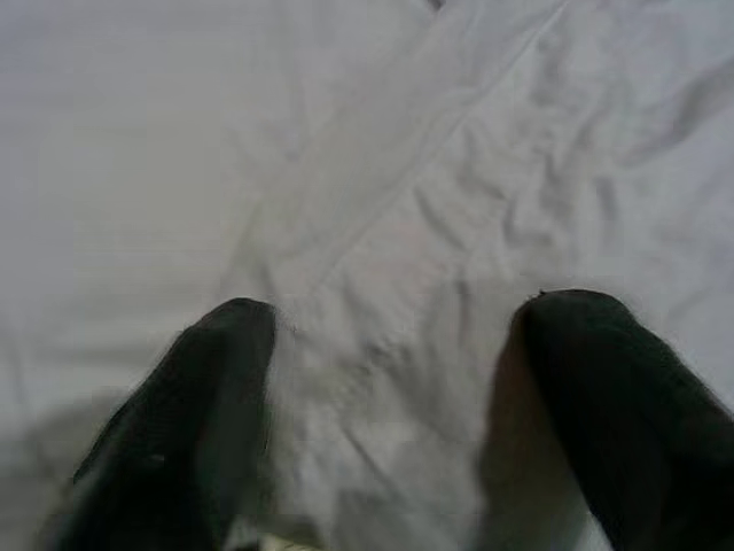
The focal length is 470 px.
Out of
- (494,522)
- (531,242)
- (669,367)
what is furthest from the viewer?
(531,242)

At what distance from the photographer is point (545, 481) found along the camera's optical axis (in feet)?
0.289

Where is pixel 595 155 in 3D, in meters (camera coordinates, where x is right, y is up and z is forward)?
(0.060, 0.031, 0.122)

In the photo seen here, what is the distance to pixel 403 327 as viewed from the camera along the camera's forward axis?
0.102m

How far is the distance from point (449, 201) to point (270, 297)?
0.166 feet

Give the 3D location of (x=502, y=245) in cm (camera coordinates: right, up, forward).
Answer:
(3.1, 0.7, 11.0)

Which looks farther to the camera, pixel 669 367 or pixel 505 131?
pixel 505 131

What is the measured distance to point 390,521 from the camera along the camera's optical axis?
0.302 feet

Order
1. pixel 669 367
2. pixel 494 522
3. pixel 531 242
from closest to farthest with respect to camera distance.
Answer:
pixel 669 367, pixel 494 522, pixel 531 242

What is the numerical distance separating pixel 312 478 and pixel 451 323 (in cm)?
4.4

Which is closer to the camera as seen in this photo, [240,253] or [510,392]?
[510,392]

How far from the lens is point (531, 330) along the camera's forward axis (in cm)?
9.4

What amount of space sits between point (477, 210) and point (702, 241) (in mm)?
55

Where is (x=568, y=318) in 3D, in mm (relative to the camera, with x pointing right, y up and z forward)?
(36, -8, 84)

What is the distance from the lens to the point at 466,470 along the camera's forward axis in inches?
3.61

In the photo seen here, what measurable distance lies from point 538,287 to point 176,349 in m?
0.078

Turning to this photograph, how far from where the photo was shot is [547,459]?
0.293ft

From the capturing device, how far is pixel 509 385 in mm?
97

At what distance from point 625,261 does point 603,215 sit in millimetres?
12

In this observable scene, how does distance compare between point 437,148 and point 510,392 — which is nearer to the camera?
point 510,392

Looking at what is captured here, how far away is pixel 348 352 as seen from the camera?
0.338ft

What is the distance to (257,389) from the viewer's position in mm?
91
